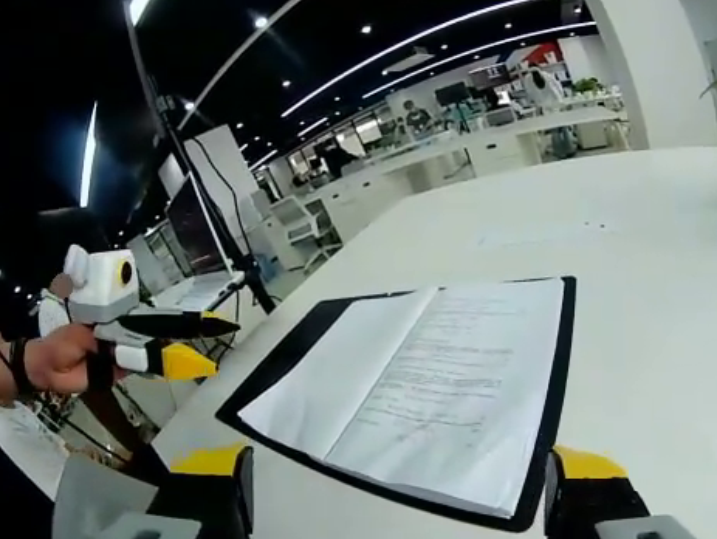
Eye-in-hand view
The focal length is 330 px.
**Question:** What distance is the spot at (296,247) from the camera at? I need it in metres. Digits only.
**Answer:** 3.721

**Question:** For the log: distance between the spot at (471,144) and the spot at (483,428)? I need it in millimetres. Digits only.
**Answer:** 2408

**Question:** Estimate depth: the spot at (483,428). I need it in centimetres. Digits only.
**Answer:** 22.7

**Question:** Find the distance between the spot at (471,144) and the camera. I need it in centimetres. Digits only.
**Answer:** 225.0

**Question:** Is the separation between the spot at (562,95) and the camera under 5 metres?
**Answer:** Yes.

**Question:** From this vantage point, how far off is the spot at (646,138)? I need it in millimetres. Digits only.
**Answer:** 1658

